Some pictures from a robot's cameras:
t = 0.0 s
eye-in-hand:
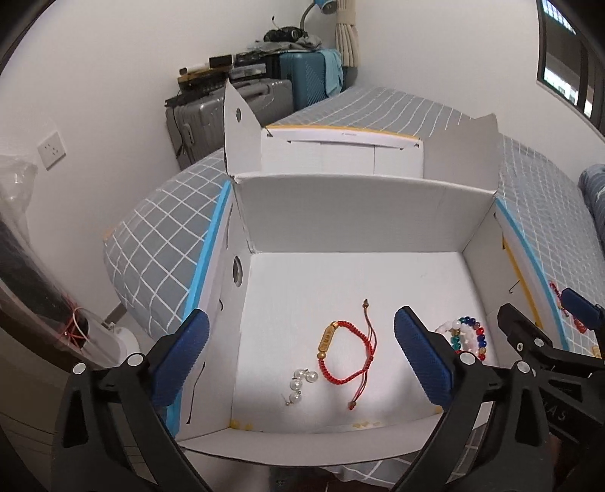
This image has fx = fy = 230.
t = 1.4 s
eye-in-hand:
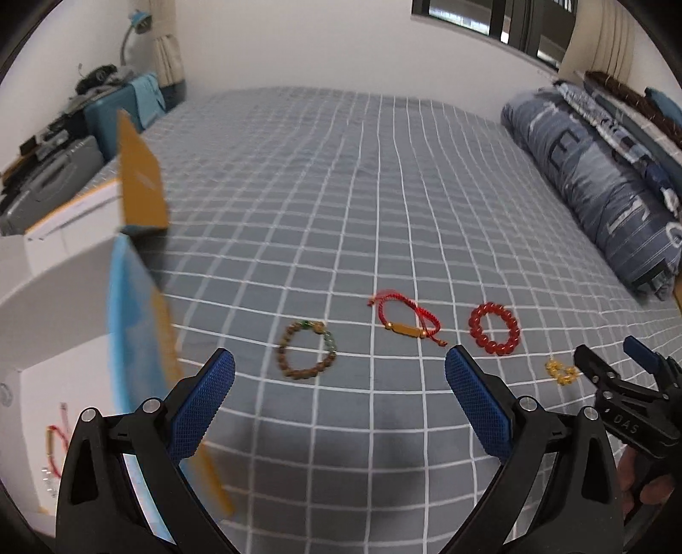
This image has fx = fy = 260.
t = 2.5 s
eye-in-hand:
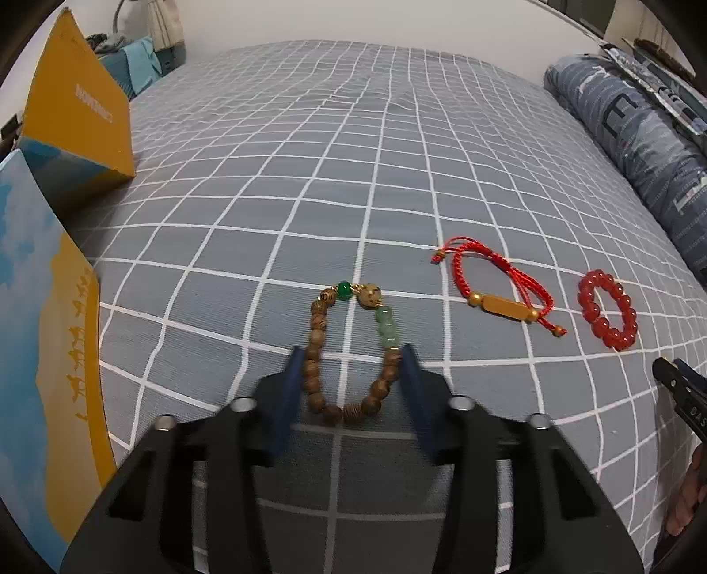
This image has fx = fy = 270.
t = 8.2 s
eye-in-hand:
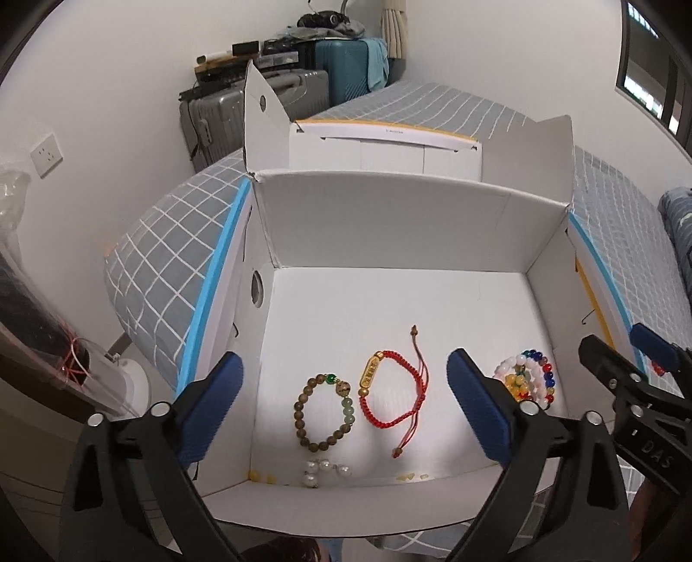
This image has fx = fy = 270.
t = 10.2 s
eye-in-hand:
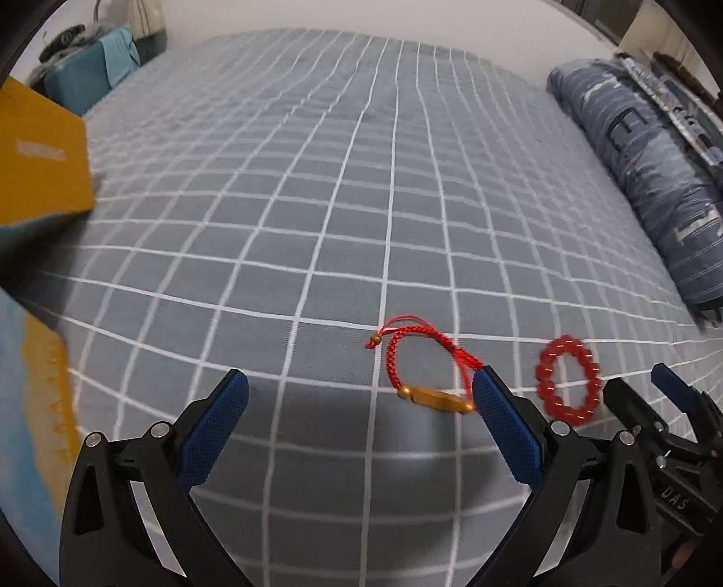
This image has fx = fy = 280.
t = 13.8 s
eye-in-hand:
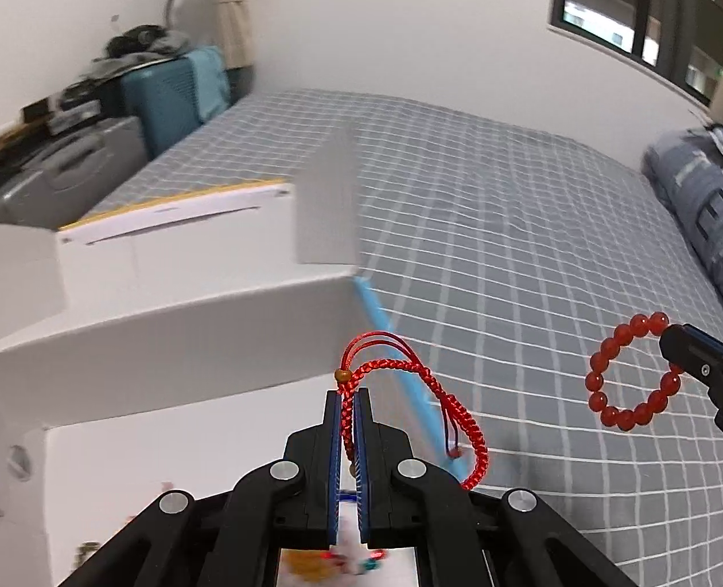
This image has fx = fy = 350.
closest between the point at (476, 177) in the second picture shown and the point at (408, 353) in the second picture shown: the point at (408, 353) in the second picture shown
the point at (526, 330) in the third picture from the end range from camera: 25.4 cm
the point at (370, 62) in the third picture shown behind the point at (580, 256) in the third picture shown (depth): 37.6 cm
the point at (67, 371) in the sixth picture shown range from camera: 20.4 cm
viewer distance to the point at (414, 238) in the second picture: 38.3 cm
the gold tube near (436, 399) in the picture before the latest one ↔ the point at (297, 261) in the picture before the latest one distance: 12.6 cm
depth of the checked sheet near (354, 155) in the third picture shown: 24.2 cm
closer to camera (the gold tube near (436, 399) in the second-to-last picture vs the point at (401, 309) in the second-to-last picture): the gold tube near (436, 399) in the second-to-last picture
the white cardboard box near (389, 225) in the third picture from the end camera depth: 24.9 cm
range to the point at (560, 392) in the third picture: 10.9 cm
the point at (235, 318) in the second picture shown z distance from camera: 26.4 cm
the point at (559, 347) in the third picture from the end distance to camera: 22.8 cm
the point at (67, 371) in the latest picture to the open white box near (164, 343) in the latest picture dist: 9.6 cm
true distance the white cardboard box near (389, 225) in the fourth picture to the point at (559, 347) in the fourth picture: 24.5 cm
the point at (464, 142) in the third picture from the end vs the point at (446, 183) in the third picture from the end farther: the point at (464, 142) in the third picture from the end
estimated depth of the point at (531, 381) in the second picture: 23.0 cm
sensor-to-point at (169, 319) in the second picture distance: 24.8 cm
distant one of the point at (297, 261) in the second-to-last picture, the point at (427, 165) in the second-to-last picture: the point at (427, 165) in the second-to-last picture
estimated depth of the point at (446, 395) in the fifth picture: 14.5 cm
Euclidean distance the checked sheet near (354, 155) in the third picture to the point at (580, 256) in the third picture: 23.5 cm
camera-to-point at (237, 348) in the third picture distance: 11.9 cm
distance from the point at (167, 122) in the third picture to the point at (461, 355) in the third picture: 58.5 cm
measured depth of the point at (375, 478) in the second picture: 17.3 cm
